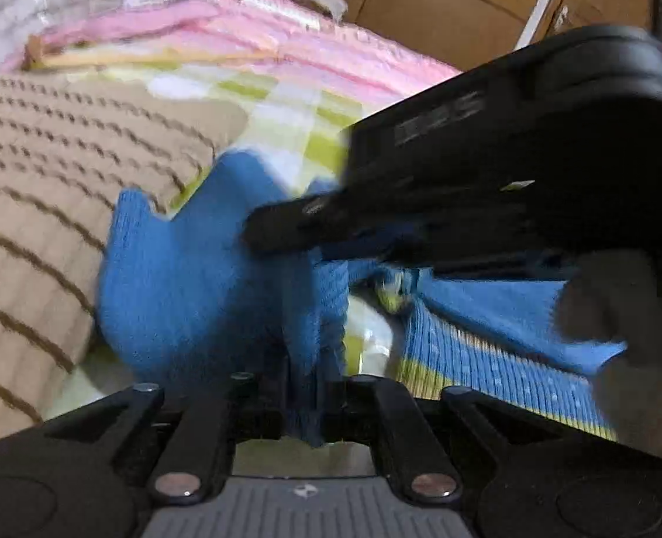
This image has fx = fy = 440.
From the camera's viewpoint, is the point at column 34, row 369 closer in than the point at column 517, row 307?
=> yes
Give me the range from the camera to the point at column 155, row 347. [centimeters]
=> 15.3 cm
Estimate the distance from the camera to the point at column 437, row 142. [centimeters]
=> 7.9 cm
Which is the more distant of the point at column 165, row 341 and the point at column 542, row 127?
=> the point at column 165, row 341
